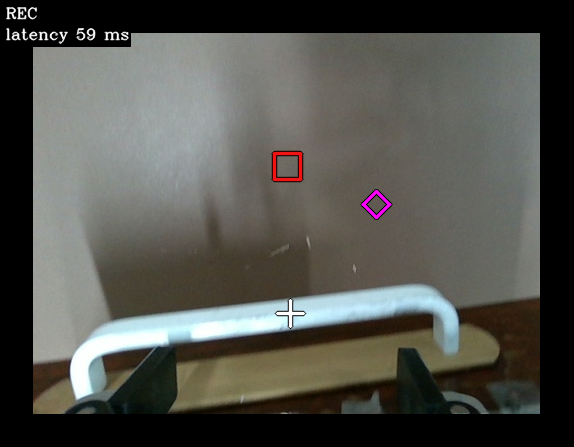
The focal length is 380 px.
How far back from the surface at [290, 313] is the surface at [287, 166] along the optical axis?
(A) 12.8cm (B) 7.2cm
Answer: (A)
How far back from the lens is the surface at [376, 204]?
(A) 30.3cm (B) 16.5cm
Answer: (A)
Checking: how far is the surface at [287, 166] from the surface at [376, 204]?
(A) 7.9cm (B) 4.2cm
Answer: (A)
